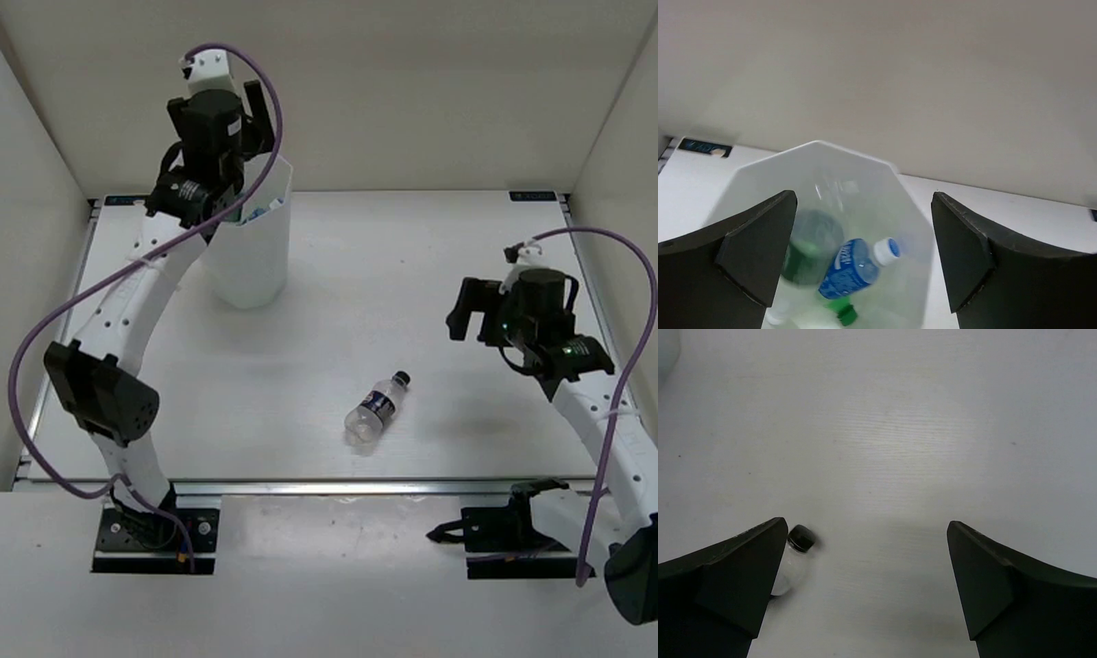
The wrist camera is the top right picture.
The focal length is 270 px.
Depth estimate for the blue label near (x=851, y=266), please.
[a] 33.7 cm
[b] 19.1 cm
[a]
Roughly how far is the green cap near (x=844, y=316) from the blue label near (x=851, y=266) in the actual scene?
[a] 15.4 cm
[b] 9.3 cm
[a]
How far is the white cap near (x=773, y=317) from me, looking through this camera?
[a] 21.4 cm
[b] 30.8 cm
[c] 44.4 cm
[c]
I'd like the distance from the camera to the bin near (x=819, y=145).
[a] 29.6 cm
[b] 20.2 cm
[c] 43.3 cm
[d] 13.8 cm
[a]
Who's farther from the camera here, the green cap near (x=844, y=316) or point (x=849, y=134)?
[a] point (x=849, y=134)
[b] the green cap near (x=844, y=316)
[a]
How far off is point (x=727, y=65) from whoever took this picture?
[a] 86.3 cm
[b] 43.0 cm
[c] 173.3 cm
[b]
